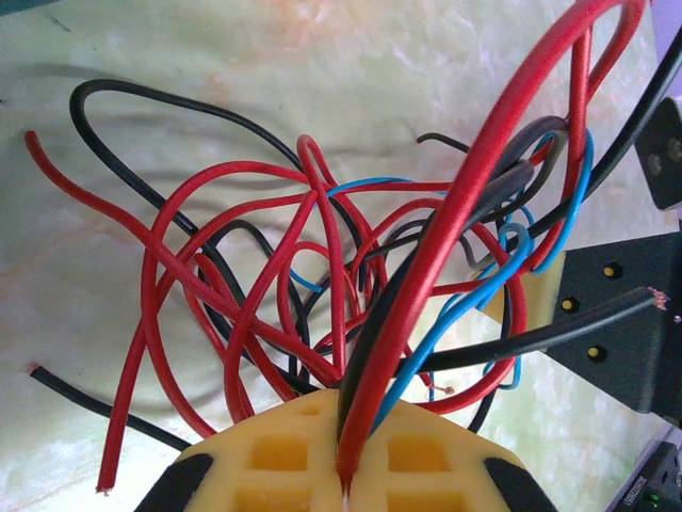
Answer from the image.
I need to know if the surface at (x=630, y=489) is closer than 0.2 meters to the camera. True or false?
false
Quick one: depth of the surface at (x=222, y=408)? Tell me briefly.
Looks like 0.147 meters.
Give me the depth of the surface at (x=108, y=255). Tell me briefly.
About 0.129 meters from the camera.
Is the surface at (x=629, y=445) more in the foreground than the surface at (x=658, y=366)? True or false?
false
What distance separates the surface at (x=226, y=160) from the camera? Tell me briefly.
Its depth is about 0.155 meters.
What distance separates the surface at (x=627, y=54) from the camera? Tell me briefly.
Looks like 0.426 meters.
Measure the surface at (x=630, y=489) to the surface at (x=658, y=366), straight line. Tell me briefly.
About 0.320 meters, straight-line.
